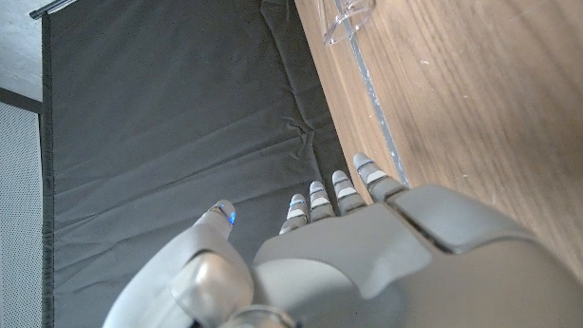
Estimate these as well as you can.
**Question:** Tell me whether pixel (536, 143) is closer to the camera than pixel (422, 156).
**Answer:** yes

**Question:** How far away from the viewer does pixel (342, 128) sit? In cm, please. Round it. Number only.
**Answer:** 47

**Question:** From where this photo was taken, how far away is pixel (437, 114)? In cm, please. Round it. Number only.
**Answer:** 17

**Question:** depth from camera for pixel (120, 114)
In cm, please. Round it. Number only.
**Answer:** 63

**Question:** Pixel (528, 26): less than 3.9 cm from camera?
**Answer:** no

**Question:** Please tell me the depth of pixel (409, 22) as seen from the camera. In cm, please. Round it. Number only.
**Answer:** 17

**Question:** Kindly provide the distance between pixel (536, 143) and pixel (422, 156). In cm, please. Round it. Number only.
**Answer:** 10

